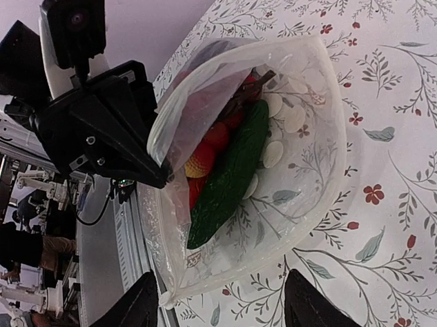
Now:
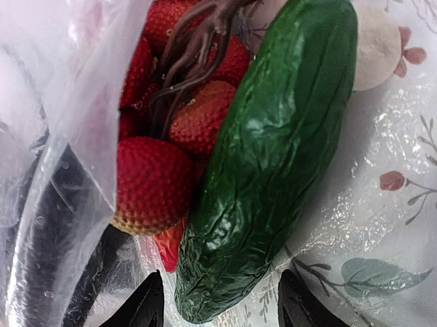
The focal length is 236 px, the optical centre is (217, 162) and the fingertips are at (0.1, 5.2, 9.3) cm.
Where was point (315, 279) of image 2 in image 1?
[261, 203]
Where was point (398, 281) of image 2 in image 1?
[292, 196]
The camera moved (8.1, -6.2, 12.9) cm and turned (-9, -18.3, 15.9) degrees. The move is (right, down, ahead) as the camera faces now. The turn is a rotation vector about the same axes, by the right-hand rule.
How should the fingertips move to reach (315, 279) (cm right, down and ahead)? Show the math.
Same point in image 1: (261, 203)
Lens distortion: too large to triangulate
Estimated depth ≈ 7.8 cm
Right of the camera ≈ 3.8 cm
Down from the camera ≈ 4.5 cm
From the fingertips = (right, down, depth) - fingertips = (3.8, 4.5, 7.8) - (0.1, 5.2, 9.3) = (3.7, -0.7, -1.5) cm
Between the fingers? maybe
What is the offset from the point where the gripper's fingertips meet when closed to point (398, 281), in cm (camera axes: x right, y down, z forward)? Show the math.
Same point in image 1: (292, 196)
Lens distortion: too large to triangulate
Estimated depth ≈ 4.7 cm
Right of the camera ≈ 5.2 cm
Down from the camera ≈ 3.4 cm
From the fingertips = (right, down, depth) - fingertips = (5.2, 3.4, 4.7) - (0.1, 5.2, 9.3) = (5.1, -1.8, -4.6) cm
Between the fingers? no
